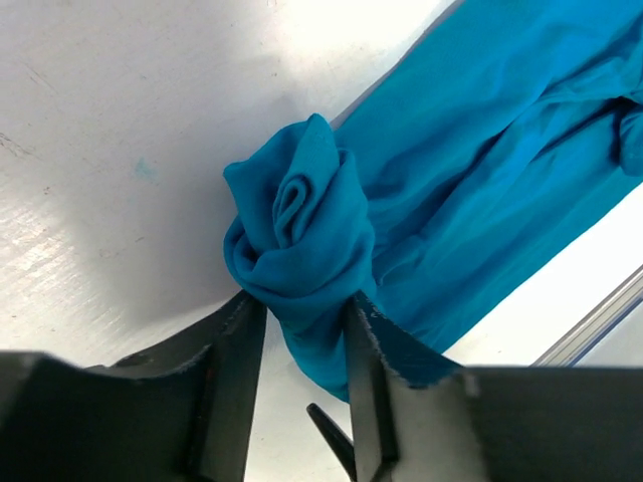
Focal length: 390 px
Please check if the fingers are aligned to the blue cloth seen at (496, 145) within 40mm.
no
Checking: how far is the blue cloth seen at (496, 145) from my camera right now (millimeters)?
It's 166mm away.
